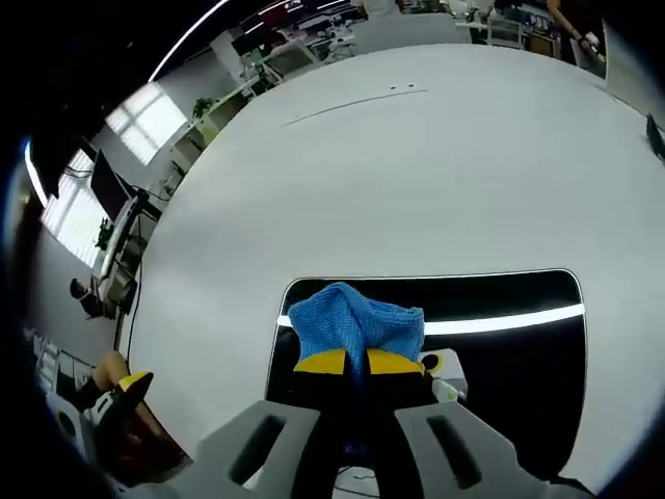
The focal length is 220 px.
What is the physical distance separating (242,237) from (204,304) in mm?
96

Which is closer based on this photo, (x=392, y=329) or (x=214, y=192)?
(x=392, y=329)

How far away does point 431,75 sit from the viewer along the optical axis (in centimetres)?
32.6

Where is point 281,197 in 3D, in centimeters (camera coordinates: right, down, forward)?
(-7.6, -6.9, 25.5)

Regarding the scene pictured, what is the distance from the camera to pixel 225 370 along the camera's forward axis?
16.5 centimetres

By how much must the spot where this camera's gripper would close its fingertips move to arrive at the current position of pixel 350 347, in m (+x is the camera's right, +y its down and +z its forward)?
(-0.008, -0.009, -0.028)

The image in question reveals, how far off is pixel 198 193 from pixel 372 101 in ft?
1.342

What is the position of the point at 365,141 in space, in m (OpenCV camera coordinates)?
(0.028, -0.142, 0.252)

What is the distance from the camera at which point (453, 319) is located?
0.392ft

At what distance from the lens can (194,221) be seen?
1.106ft

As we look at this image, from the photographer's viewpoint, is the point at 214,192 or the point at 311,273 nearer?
the point at 311,273

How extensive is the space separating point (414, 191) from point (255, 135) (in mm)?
431

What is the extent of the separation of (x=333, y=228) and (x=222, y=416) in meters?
0.216

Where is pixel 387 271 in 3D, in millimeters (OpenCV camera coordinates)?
(32, 14, 156)

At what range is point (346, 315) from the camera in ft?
0.358

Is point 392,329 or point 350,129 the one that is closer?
point 392,329

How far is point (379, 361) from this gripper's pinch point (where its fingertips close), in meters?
0.038

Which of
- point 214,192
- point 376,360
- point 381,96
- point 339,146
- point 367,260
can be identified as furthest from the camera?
point 214,192

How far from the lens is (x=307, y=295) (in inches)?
6.59

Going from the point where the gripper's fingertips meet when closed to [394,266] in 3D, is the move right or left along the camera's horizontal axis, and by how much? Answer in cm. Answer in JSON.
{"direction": "right", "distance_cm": 2.6}

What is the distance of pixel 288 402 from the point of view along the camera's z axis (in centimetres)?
6.1

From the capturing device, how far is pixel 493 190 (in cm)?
15.6

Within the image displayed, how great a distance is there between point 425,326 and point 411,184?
0.129 meters

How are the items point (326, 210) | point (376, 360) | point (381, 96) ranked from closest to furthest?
point (376, 360) < point (326, 210) < point (381, 96)

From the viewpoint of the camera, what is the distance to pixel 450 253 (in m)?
0.146

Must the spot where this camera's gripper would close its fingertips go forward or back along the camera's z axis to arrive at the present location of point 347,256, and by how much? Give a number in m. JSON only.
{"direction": "forward", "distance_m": 0.049}

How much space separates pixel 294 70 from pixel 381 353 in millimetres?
2145
